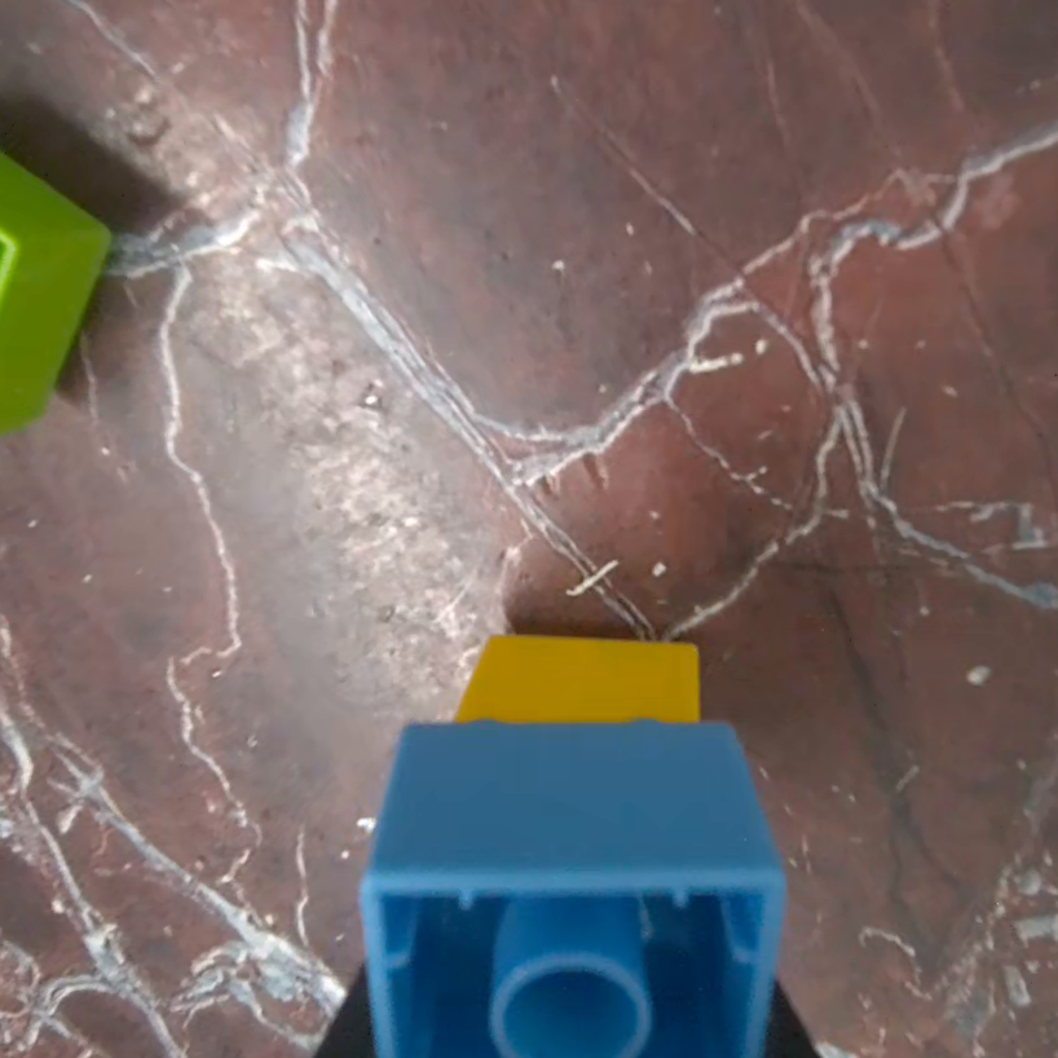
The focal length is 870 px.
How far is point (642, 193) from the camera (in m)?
0.12
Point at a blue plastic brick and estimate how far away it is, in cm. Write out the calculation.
Location: (576, 881)
Endpoints: (371, 999), (770, 999)
Size in the image = 770 - 371 = 399 px
Real size ~ 3.2 cm
Distance from the camera = focal length * real size / size in the image = 870 * 3.2 / 399 = 7.0 cm
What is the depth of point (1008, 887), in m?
0.14
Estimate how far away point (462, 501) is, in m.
0.13
